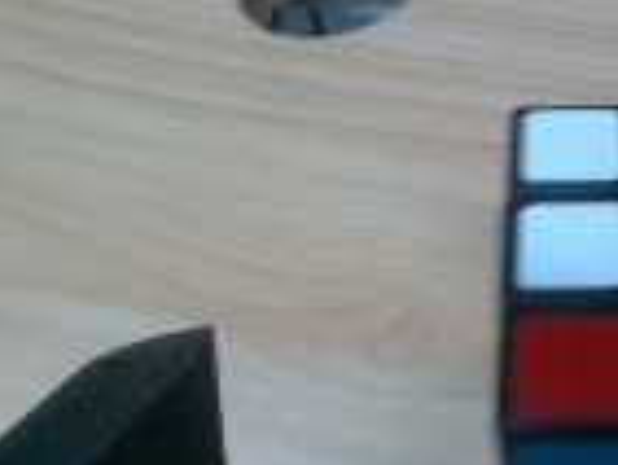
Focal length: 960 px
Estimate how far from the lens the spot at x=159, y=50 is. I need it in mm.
Roughly 265 mm.

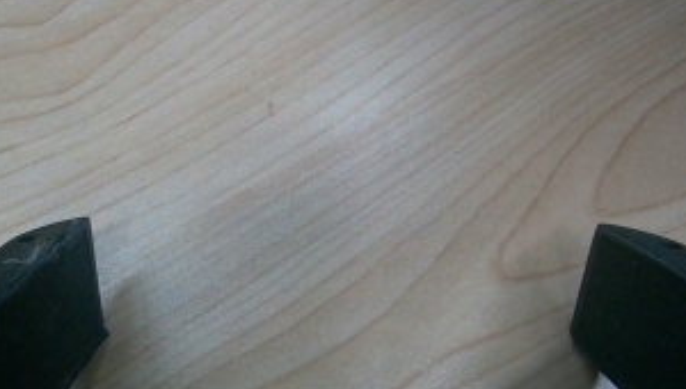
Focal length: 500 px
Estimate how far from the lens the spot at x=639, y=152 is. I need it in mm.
Roughly 123 mm.

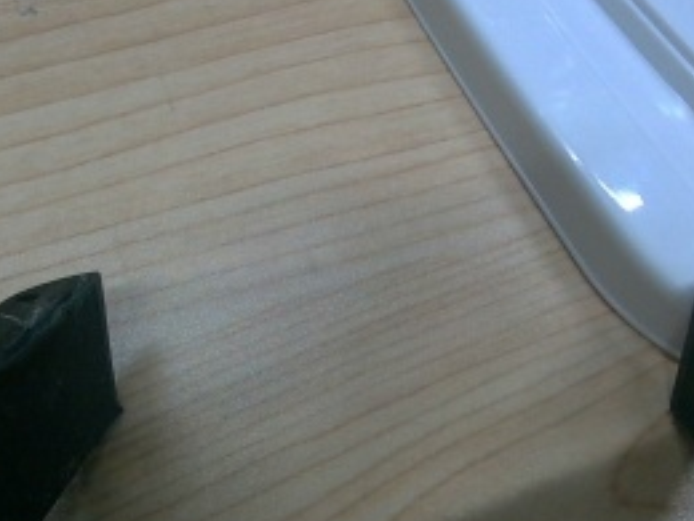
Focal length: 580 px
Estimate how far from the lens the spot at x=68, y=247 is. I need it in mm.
Roughly 109 mm.

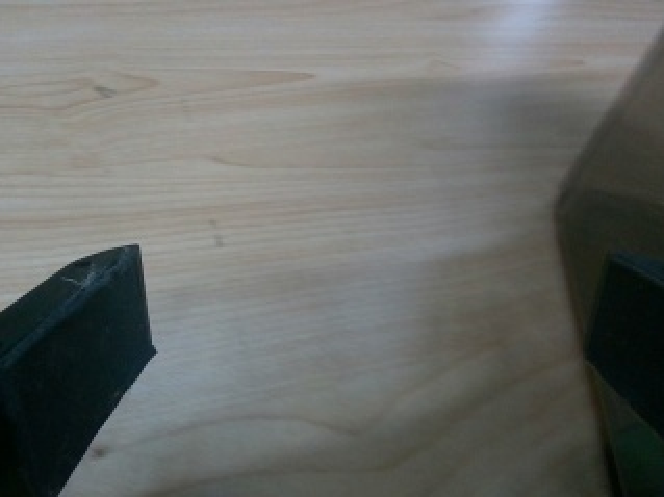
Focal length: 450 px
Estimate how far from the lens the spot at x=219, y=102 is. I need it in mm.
Roughly 195 mm.

